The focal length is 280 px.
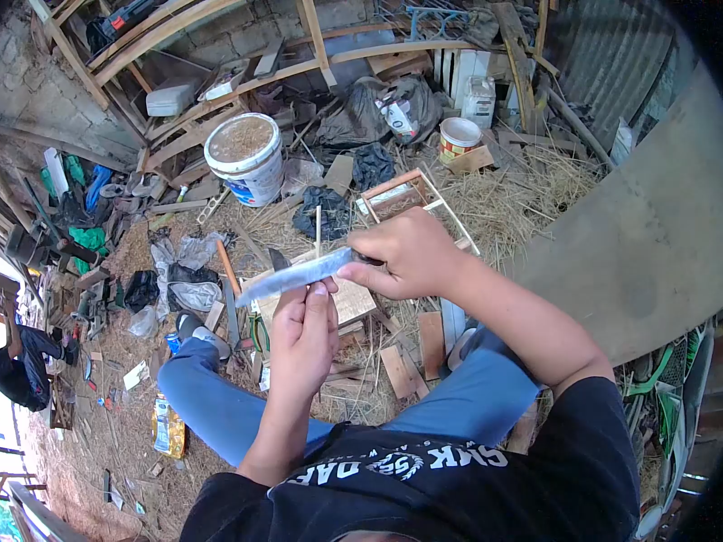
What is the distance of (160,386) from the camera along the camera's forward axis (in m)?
0.441

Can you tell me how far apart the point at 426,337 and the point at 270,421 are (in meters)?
0.751

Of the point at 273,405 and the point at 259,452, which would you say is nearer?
the point at 273,405

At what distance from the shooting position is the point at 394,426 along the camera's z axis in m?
0.511

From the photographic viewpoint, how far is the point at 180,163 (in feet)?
4.161

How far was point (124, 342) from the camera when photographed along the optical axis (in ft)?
3.211

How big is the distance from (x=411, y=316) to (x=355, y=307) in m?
0.322

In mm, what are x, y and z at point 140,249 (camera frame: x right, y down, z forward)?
(-1100, -116, 1068)

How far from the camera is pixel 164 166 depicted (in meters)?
1.141

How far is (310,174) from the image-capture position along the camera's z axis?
1146 mm

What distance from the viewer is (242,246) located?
1.104 m

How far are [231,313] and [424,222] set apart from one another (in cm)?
96.9

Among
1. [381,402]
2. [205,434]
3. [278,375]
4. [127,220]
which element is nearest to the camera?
[278,375]

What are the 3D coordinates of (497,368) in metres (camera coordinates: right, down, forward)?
(0.207, 0.143, 0.363)

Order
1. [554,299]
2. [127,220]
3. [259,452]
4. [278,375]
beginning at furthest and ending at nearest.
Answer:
[127,220] → [554,299] → [259,452] → [278,375]

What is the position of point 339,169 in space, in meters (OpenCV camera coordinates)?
(-0.091, -0.442, 1.156)

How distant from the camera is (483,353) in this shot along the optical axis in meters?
0.408

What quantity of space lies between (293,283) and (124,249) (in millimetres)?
1412

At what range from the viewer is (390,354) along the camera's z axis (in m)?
0.870

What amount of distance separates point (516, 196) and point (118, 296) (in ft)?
5.979

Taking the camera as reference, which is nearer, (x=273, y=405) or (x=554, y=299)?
(x=273, y=405)

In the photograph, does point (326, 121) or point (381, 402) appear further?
point (326, 121)

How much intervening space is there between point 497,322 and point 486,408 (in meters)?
0.166
